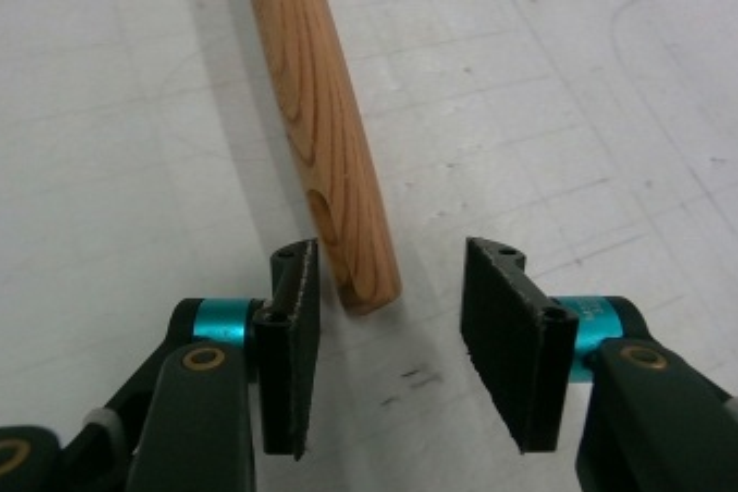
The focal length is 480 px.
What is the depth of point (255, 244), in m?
0.113
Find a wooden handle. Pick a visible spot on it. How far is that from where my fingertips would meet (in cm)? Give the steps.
Where the fingertips would meet: pixel (380, 288), depth ≈ 11.2 cm
Wooden handle: pixel (314, 90), depth ≈ 10.8 cm
Ahead = object depth − fingertip depth = 10.8 − 11.2 = -0.4 cm
Right of the fingertips ≈ -1.5 cm
Down from the fingertips ≈ -4.5 cm
Straight-line distance = √(ahead² + right² + down²) = √((-0.4)² + (-1.5)² + (-4.5)²) = 4.8 cm
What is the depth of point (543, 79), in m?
0.149
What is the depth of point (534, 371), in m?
0.070
